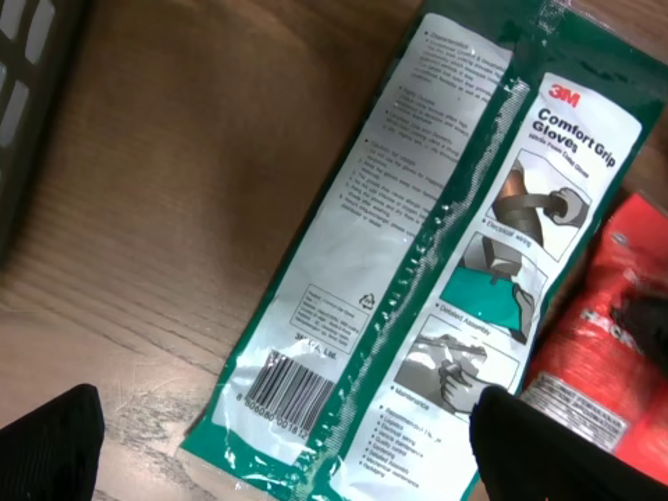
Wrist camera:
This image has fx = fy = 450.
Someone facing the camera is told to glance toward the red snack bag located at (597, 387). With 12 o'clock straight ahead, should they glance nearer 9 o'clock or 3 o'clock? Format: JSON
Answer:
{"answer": "9 o'clock"}
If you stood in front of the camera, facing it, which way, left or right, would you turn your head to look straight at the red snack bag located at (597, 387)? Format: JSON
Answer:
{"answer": "left"}
